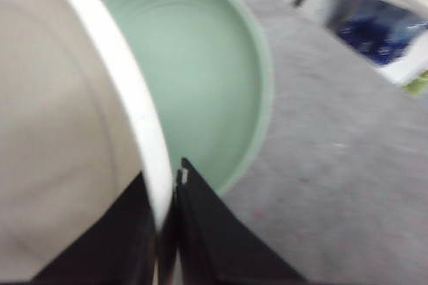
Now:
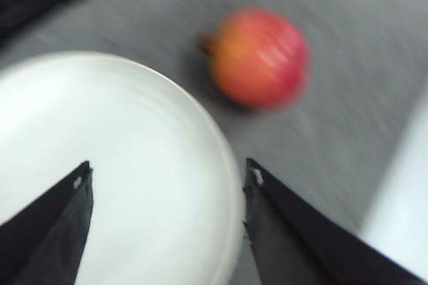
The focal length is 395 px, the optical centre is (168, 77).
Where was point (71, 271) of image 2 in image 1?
on the gripper
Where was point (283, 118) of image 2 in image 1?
out of view
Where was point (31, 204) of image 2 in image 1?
on the gripper
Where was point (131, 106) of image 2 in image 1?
out of view
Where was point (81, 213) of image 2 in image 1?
on the gripper
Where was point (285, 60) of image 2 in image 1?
out of view
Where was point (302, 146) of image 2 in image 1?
out of view
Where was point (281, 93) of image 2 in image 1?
out of view
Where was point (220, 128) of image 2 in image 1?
out of view
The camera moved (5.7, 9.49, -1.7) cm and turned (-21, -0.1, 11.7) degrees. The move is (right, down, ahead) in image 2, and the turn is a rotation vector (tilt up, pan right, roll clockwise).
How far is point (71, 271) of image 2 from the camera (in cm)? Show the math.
In image 1: it moves with the camera, so can't triangulate
Depth by eye: about 10.3 cm
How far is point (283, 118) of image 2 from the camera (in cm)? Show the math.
In image 1: out of view, so can't triangulate
Depth by eye: about 35.7 cm
